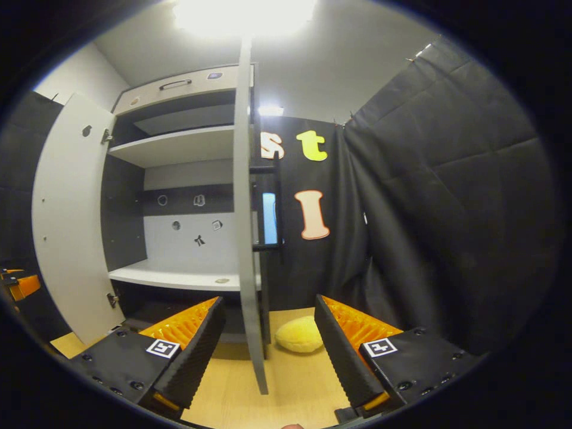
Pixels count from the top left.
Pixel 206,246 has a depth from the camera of 67.5 cm.
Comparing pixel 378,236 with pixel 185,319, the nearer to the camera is pixel 185,319.
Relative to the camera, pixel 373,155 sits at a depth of 96.0 cm.
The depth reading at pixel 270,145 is 106.0 cm.
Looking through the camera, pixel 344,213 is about 108.2 cm away.
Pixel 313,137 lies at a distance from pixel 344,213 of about 58.5 cm.
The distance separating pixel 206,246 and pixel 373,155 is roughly 100.4 cm.
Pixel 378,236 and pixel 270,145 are 85.6 cm apart.
